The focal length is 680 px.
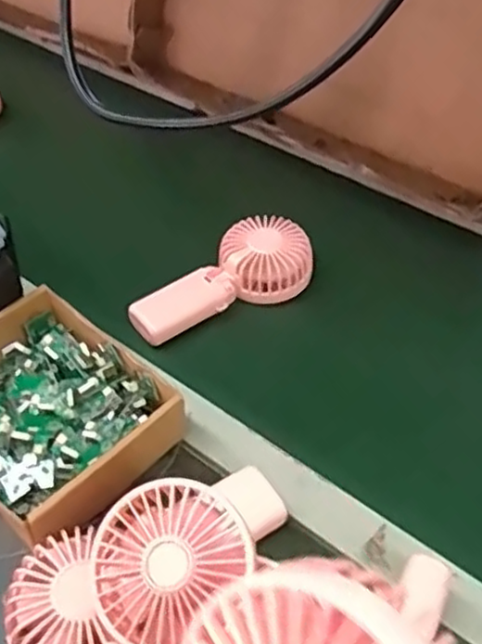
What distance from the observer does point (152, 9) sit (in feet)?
2.869

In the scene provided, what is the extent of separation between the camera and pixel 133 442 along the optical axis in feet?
1.510

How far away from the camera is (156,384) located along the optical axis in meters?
0.504

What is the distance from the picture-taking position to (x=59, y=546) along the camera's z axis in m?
0.430

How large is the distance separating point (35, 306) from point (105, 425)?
121 mm

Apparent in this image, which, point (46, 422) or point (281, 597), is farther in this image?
point (46, 422)

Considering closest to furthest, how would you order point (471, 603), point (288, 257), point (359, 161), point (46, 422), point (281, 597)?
point (281, 597)
point (471, 603)
point (46, 422)
point (288, 257)
point (359, 161)

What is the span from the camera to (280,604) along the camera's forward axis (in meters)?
0.197

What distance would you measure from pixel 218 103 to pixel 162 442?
20.46 inches

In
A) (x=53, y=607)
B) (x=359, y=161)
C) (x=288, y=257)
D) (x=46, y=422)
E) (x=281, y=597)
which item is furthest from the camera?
(x=359, y=161)

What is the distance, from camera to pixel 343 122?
849 mm

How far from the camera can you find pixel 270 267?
61.5cm

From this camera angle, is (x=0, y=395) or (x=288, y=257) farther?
(x=288, y=257)

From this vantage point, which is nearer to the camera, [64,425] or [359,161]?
[64,425]

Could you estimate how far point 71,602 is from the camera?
39.4 centimetres

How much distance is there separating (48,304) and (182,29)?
1.657 ft

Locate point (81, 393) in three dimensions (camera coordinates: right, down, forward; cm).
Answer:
(-12.0, 5.4, 50.9)

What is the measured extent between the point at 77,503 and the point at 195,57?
2.175 ft

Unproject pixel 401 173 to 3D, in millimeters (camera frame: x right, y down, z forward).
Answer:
(179, -165, 749)

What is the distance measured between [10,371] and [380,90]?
53.2 cm

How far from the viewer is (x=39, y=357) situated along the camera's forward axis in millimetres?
536

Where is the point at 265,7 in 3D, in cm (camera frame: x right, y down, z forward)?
(3.0, -38.6, 81.5)

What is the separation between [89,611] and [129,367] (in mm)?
176
